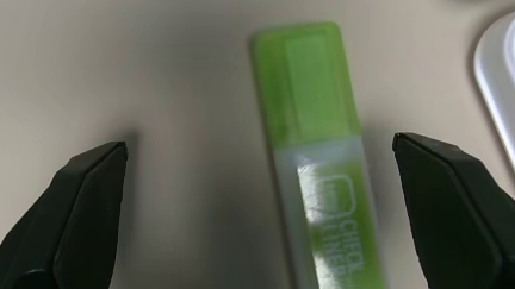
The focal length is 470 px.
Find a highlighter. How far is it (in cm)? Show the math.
Pixel: (323, 195)
Endpoints: (276, 193), (368, 176)
Apparent size = √((368 − 276)² + (193 − 176)²) = 94 px
Actual size ≈ 2.7 cm
Distance from the camera = focal length × actual size / apparent size = 470 × 2.7 / 94 = 13.5 cm
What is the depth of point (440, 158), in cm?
9.9
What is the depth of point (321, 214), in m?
0.135
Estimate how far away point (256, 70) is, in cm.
14.1
